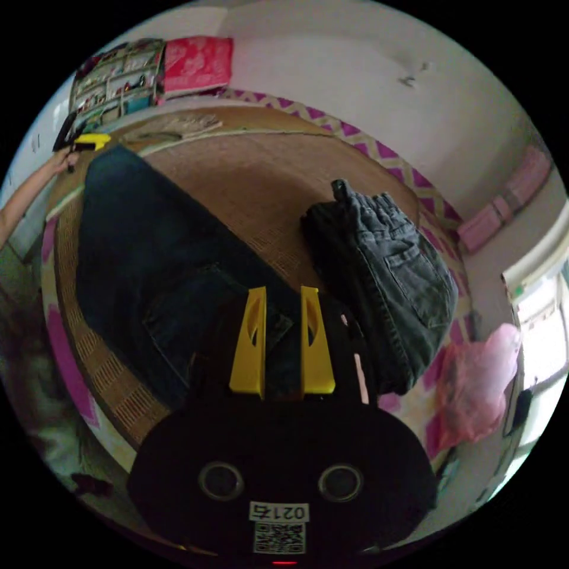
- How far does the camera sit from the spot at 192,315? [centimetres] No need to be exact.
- Approximately 28 centimetres.
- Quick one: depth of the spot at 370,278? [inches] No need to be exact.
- About 12 inches from the camera.
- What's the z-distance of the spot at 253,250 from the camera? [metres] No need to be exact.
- Around 0.41 metres.
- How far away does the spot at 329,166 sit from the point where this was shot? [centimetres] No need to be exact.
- Roughly 85 centimetres.
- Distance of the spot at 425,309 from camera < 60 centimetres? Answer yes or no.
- yes
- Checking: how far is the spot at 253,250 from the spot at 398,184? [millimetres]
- Somewhere around 1919 millimetres.
